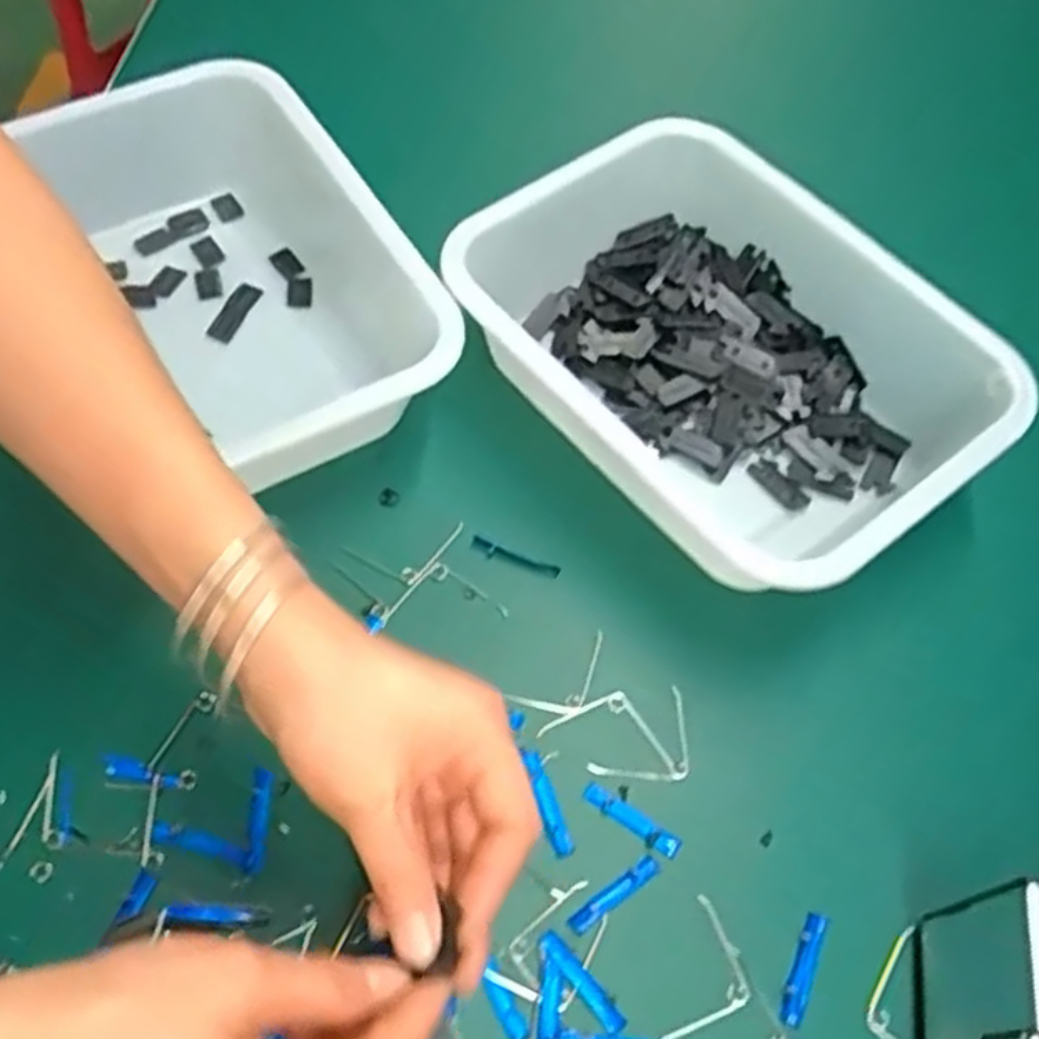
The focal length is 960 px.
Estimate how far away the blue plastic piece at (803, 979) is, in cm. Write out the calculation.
Endpoints: (817, 913), (786, 1028)
Actual span ~ 4.6 cm
Span in pixels = sqrt((817 - 786)**2 + (1028 - 913)**2) = 119 px
Depth = focal length * actual span / span in pixels = 960 * 4.6 / 119 = 37.1 cm
